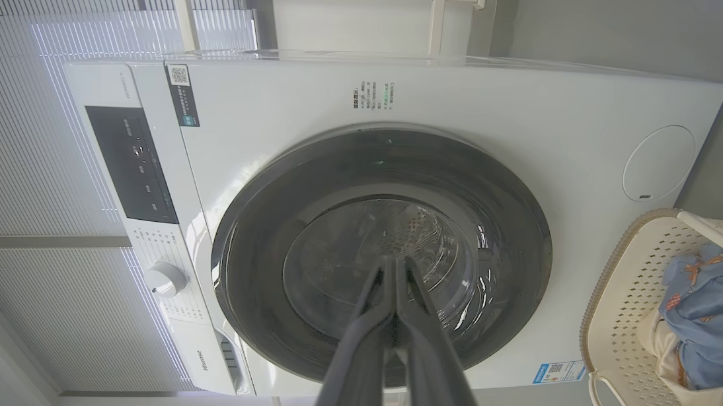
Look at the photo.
From the image, the width of the dial is estimated at 49 mm.
The length of the dark display is about 146 mm.
Of the dark display and the basket, the one in front from the camera's view is the dark display.
Ranking the door and the washer by depth, the farther comes out as the door.
